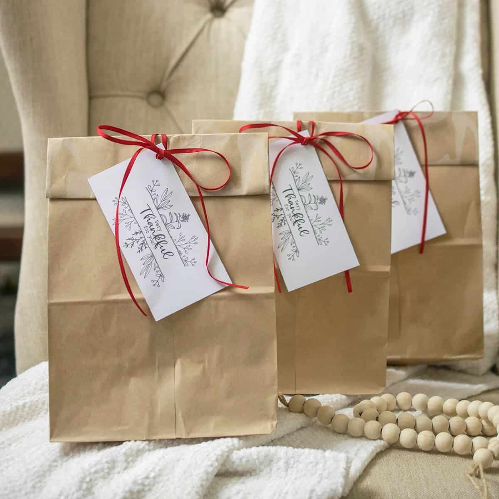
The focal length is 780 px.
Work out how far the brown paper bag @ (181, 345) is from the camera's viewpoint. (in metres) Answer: 0.515m.
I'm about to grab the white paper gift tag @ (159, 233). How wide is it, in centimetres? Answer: 6.2cm.
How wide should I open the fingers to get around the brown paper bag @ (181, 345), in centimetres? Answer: 14.8cm.
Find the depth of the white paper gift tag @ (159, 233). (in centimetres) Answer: 52.0cm.
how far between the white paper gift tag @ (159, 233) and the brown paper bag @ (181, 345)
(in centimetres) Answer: 7.6cm.
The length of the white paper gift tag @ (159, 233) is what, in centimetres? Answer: 10.4cm.
